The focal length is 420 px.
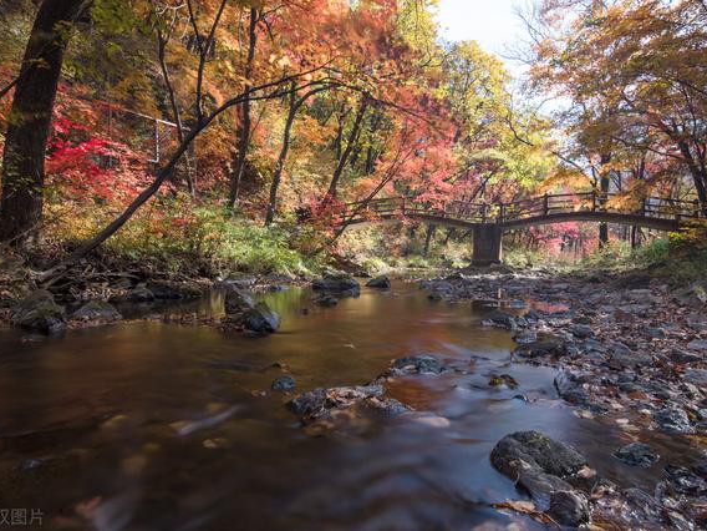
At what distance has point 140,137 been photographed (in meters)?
13.6

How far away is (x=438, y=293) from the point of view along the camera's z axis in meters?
11.3

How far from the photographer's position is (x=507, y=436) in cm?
266

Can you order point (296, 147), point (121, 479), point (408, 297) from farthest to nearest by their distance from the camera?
point (296, 147)
point (408, 297)
point (121, 479)

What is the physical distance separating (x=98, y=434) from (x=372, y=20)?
8644mm

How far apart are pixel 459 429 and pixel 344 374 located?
1.47 m

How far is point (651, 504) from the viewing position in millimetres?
2089

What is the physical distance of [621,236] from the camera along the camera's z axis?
4059 centimetres

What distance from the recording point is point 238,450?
2639 millimetres

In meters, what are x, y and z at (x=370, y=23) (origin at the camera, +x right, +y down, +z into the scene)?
(0.35, -4.84, 8.30)

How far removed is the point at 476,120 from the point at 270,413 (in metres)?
25.0

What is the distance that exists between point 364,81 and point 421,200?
50.3 ft

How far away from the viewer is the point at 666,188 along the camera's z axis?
624 inches

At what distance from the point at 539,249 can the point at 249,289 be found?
27824 mm

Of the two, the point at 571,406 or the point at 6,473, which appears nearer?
the point at 6,473

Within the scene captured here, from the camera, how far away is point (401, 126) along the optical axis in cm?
1579

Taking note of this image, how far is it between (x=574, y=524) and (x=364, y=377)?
2407 millimetres

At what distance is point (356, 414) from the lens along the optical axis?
127 inches

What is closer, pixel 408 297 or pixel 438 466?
pixel 438 466

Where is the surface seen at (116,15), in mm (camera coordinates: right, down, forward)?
(-2554, -2698, 4607)

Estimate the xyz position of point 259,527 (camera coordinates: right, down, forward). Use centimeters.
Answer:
(-43, 121, 195)

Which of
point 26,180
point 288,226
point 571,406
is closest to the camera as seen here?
point 571,406

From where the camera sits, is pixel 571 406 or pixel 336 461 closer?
pixel 336 461
